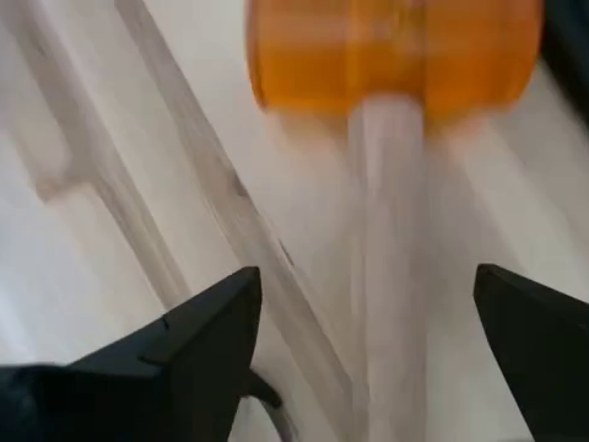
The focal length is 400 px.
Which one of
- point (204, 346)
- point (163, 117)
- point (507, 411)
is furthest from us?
point (163, 117)

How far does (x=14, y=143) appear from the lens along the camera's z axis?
202 millimetres

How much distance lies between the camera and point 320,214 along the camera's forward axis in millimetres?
178

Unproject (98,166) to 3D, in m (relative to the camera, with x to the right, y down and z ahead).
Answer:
(-0.092, -0.026, 0.195)

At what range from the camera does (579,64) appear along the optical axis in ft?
0.49

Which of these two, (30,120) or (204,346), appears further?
(30,120)

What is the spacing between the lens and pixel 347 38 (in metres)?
0.13

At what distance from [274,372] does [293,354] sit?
0.039 ft

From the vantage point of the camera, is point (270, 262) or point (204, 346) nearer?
point (204, 346)

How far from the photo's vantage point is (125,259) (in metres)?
0.19

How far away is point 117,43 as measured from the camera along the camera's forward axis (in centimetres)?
19.7

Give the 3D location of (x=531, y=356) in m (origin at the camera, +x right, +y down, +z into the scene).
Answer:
(0.049, 0.028, 0.078)

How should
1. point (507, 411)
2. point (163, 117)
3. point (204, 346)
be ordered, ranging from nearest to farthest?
1. point (204, 346)
2. point (507, 411)
3. point (163, 117)

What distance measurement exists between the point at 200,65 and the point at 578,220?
184mm

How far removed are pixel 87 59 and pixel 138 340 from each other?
179 mm

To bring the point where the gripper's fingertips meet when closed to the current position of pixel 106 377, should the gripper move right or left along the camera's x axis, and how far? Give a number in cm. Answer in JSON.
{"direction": "left", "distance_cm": 4.1}

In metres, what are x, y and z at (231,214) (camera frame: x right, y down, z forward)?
(-0.028, -0.003, 0.184)

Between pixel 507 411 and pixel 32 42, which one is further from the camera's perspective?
pixel 32 42

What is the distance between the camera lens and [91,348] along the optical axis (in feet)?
0.63

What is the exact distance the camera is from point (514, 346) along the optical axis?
8.3 cm

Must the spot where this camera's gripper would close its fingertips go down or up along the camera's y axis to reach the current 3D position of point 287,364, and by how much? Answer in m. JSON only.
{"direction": "down", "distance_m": 0.046}

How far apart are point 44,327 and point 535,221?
0.748 ft

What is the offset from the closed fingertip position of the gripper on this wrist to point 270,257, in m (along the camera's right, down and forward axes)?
(-0.030, -0.001, 0.073)

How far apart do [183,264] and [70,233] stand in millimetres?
57

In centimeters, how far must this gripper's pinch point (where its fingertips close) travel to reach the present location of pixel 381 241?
4.2

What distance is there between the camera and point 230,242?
18.4 cm

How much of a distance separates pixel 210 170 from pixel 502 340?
0.14 metres
